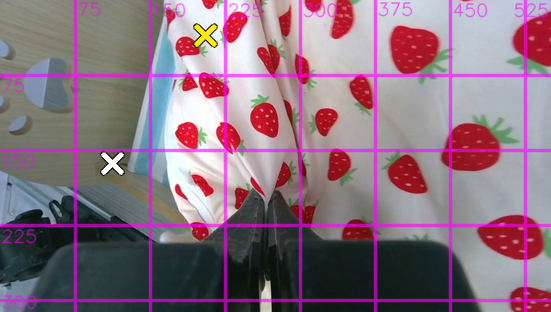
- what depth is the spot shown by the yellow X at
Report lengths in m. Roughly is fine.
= 0.16
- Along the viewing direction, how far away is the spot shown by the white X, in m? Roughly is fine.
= 0.32
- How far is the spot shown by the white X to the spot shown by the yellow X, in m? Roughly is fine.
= 0.22
